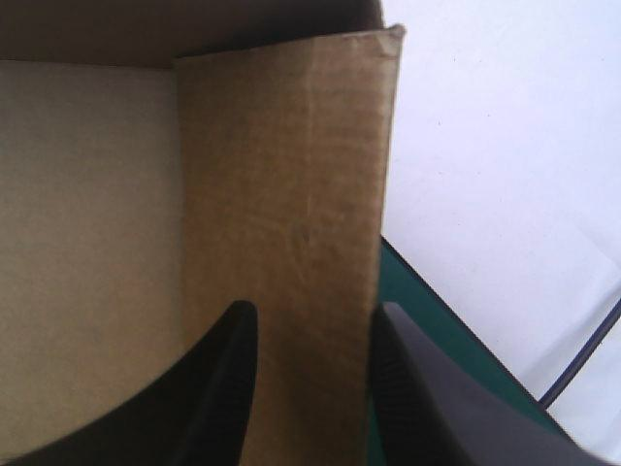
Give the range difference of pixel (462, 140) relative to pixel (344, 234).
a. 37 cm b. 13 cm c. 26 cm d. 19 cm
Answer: b
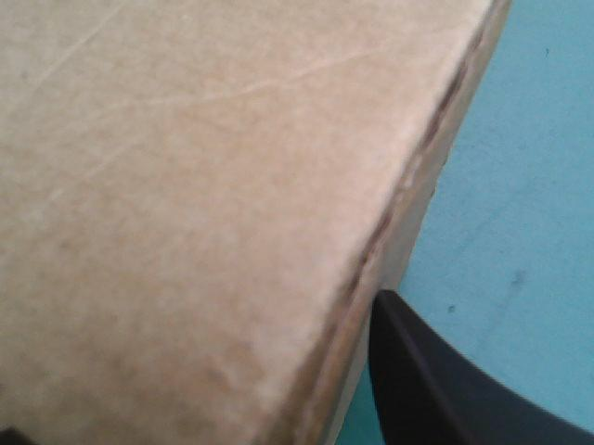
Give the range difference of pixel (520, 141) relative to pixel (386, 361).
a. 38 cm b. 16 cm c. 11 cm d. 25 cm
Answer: b
